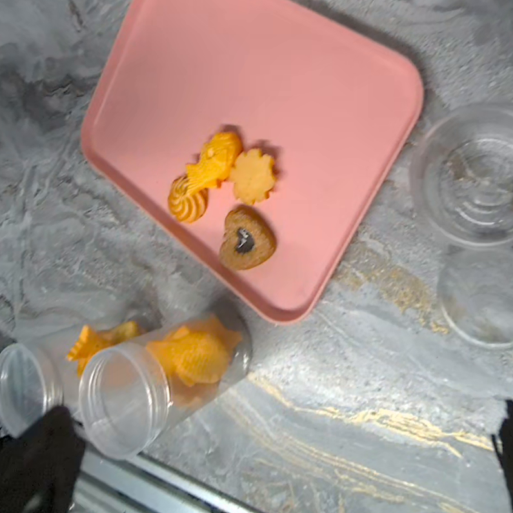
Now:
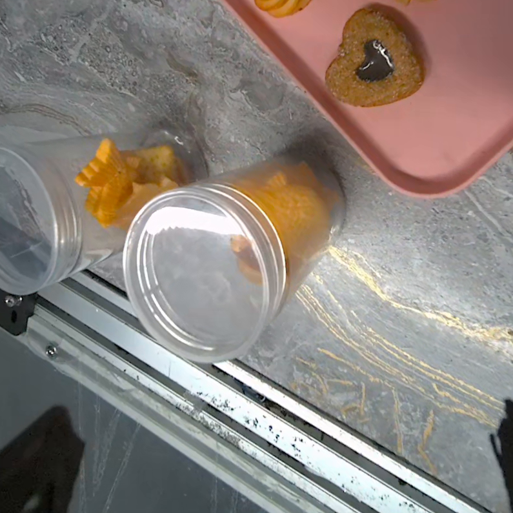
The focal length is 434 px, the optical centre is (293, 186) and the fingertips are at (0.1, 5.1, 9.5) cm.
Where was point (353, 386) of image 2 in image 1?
[284, 486]
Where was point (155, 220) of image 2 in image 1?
[93, 373]
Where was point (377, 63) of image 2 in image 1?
[246, 241]
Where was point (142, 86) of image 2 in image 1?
[118, 281]
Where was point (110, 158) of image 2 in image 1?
[89, 337]
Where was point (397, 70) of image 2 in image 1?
[256, 243]
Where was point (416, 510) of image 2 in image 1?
out of view
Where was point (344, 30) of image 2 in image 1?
[225, 225]
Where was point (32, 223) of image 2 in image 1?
[35, 392]
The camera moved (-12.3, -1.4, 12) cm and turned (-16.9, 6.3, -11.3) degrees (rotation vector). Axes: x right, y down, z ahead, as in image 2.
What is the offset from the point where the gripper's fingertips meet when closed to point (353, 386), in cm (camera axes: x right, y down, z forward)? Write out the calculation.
Same point in image 1: (284, 486)
Lens distortion: small
Without the rotation = (284, 486) rotated by (16.9, -6.3, 11.3) degrees = (200, 318)
Shift in x = 200 - 353 = -153 px
Pixels from centre = 200 - 293 = -93 px
Depth = (focal length · move right - pixels from centre · move ahead) / shift = (434 · (-12.3) - (-93) · 12) / (-153) = (-5338.2 - (-1116)) / (-153) = -4222.2 / (-153) = 27.6 cm
Right of the camera ≈ 3.9 cm
Down from the camera ≈ 11.9 cm
Offset = (right, down, depth) - fingertips = (3.9, 11.9, 27.6) - (0.1, 5.1, 9.5) = (3.8, 6.8, 18.1) cm
Between the fingers? no
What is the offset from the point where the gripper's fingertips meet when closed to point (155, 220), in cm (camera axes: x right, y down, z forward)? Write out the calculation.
Same point in image 1: (93, 373)
Lens distortion: small
Without the rotation = (93, 373) rotated by (16.9, -6.3, 11.3) degrees = (27, 196)
Shift in x = 27 - 155 = -128 px
Pixels from centre = 27 - 293 = -266 px
Depth = (focal length · move right - pixels from centre · move ahead) / shift = (434 · (-12.3) - (-266) · 12) / (-128) = (-5338.2 - (-3192)) / (-128) = -2146.2 / (-128) = 16.8 cm
Right of the camera = (x - centre x) · depth / focal length = (155 - 293) · 16.8 / 434 = -5.3 cm
Down from the camera = (y - centre y) · depth / focal length = (220 - 186) · 16.8 / 434 = 1.3 cm
Offset = (right, down, depth) - fingertips = (-5.3, 1.3, 16.8) - (0.1, 5.1, 9.5) = (-5.4, -3.8, 7.3) cm
Between the fingers? no
